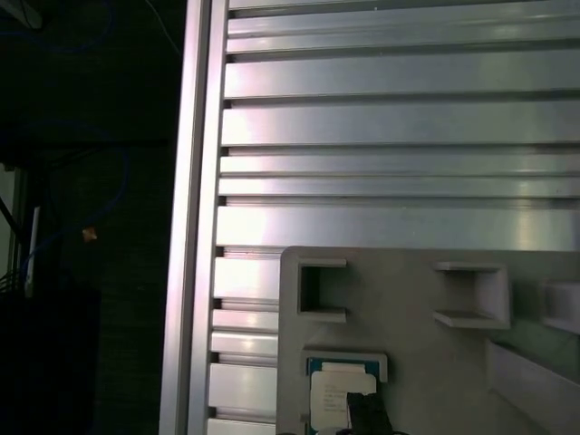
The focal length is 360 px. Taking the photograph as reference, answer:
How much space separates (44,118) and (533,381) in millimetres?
1493

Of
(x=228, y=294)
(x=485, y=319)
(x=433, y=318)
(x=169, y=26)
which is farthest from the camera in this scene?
(x=169, y=26)

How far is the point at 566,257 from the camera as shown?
24.2 centimetres

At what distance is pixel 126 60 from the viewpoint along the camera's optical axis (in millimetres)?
1211

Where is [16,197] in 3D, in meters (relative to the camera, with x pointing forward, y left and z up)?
(1.035, 0.801, 0.072)

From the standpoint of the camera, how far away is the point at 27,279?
3.198 feet

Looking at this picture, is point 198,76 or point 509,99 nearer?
point 509,99

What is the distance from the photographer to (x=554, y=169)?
252 millimetres

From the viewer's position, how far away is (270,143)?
0.28 meters

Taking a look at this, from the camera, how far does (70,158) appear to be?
1183mm

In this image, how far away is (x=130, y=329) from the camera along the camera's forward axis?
110.4cm

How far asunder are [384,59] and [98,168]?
1.14 m

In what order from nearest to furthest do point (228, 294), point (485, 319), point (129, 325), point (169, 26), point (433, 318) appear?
point (485, 319) → point (433, 318) → point (228, 294) → point (129, 325) → point (169, 26)

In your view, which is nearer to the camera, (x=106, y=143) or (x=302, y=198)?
(x=302, y=198)

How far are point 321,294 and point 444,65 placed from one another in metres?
0.19

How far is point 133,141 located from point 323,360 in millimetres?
1106

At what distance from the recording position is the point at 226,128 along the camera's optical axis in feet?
0.94

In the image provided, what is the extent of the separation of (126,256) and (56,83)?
672mm

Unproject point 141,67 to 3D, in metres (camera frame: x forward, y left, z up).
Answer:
(1.200, 0.503, 0.521)

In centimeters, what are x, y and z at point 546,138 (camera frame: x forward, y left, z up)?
(25.4, -18.4, 6.0)

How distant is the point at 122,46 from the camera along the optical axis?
1220 millimetres

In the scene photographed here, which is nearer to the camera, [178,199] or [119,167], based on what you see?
[178,199]

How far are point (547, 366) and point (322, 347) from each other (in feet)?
0.43
